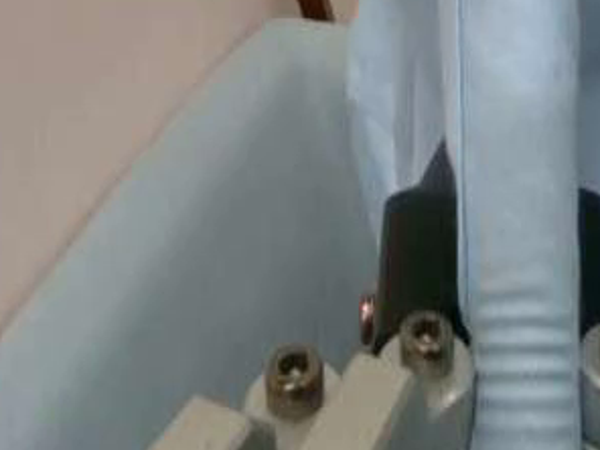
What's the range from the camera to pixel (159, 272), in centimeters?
65.8 centimeters.
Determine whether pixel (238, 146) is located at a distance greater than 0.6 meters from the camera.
Yep.
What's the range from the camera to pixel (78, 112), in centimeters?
72.7 centimeters.
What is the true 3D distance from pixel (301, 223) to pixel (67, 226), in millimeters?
260 millimeters.
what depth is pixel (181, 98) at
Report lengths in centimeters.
84.7 centimeters.
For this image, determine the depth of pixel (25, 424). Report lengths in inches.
21.9 inches.
